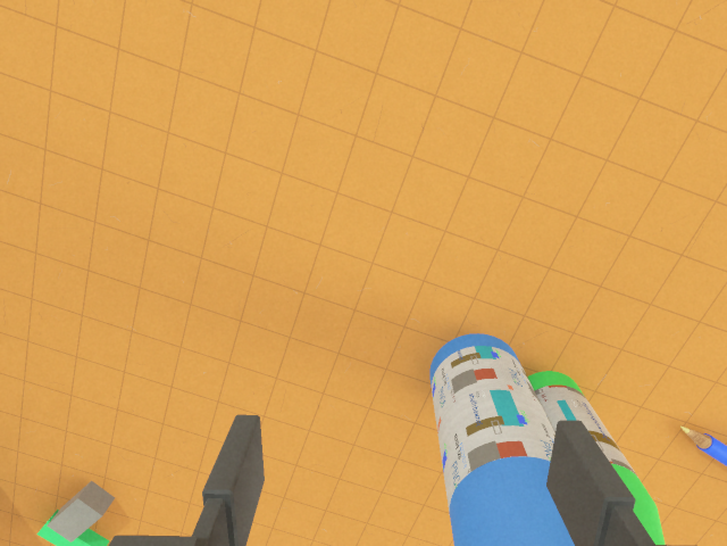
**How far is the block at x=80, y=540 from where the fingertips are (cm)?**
36 cm

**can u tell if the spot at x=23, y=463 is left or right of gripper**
Left

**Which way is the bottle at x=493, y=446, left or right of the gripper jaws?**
Right

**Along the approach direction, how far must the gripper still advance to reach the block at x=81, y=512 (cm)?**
16 cm

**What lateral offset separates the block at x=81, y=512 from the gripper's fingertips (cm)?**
Left: 21 cm

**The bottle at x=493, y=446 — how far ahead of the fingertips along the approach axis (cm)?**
7 cm

